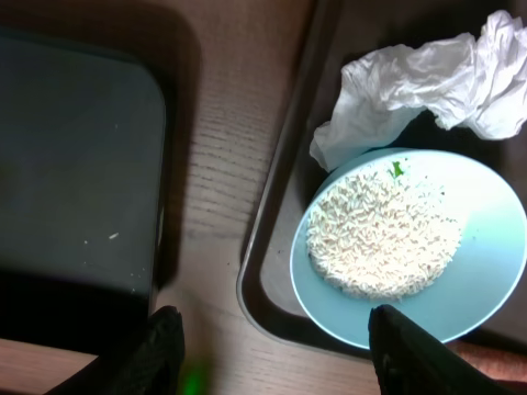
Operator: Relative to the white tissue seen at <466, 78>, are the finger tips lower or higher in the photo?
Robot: lower
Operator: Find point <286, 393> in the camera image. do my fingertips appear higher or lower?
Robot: higher
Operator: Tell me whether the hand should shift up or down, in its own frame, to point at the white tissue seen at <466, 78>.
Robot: up
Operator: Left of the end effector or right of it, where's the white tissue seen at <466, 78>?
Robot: right
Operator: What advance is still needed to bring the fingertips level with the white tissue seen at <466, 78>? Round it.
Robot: around 9 cm
